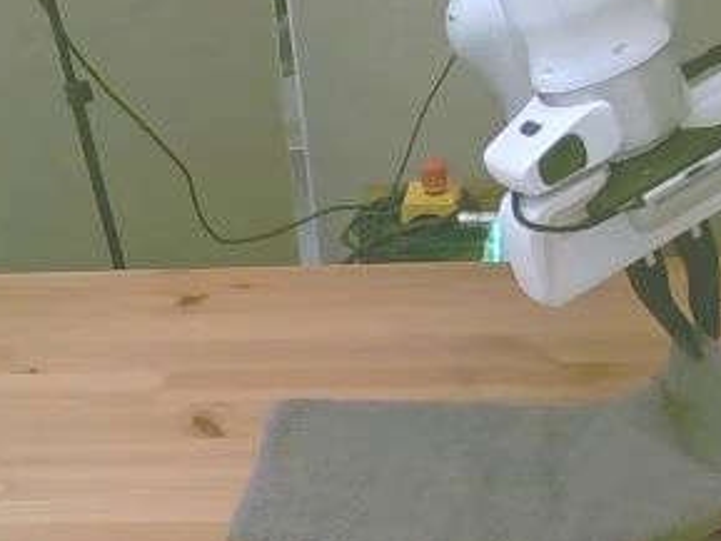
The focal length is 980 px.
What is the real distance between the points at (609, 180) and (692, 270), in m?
0.10
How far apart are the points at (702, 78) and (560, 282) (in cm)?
15.7
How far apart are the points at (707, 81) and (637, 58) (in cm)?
8.7
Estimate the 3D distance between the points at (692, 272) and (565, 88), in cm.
16.7
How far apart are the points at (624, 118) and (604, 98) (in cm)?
1.7
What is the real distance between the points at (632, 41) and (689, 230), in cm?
14.6
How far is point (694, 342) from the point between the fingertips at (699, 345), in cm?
1.8
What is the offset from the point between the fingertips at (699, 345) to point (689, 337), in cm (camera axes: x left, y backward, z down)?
1.2, 1.9, -0.5
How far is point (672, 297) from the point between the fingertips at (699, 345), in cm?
5.6
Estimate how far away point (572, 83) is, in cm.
56.9
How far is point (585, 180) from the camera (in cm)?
59.2
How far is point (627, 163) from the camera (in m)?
0.60
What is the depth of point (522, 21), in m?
0.56
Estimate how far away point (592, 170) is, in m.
0.59
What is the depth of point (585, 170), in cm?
58.4
